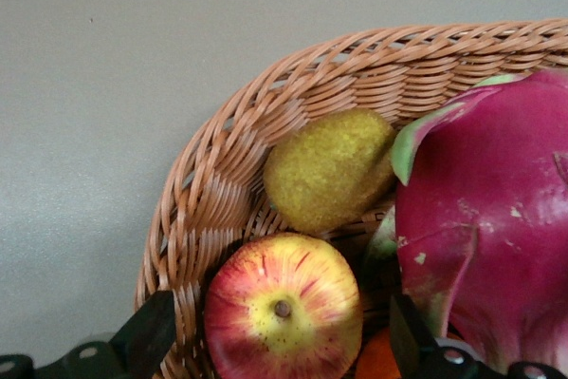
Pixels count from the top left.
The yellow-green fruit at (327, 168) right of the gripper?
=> Yes.
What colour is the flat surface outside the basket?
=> Grey
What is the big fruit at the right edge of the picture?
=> A dragon fruit
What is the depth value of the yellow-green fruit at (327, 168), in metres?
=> 0.158 metres.
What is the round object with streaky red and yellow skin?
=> It is an apple.
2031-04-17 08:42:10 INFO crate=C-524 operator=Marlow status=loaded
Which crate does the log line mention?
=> C-524
